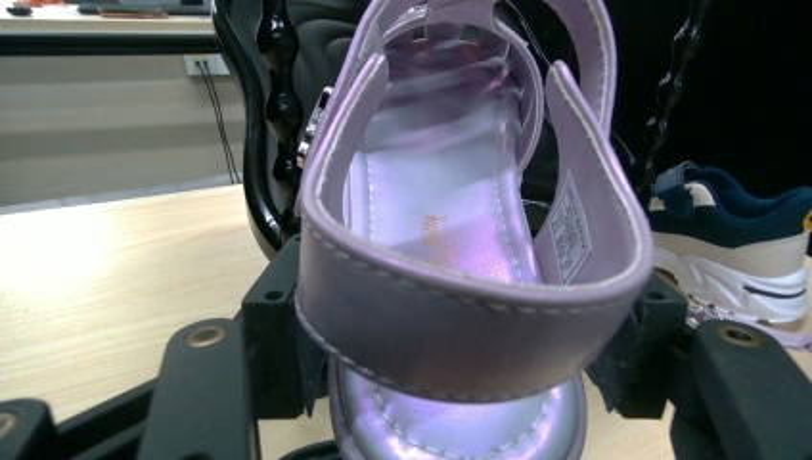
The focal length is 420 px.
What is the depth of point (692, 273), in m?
0.351
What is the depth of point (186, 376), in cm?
5.8
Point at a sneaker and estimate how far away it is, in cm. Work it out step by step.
Position in the image: (732, 236)
Endpoints: (718, 307), (742, 189)
Apparent span = √((742 − 718)² + (307 − 189)²) = 120 px
True span ≈ 9.8 cm
Depth = focal length × true span / apparent span = 420 × 9.8 / 120 = 34.3 cm
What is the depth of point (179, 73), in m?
1.244
